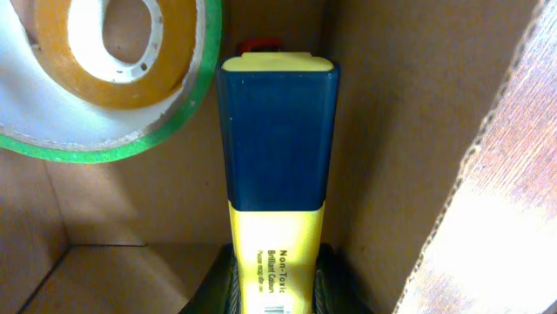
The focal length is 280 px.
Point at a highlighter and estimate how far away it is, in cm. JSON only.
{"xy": [277, 86], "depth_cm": 5.7}
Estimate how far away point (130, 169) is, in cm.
14.8
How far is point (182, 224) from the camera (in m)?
0.168
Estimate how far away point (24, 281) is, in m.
0.134
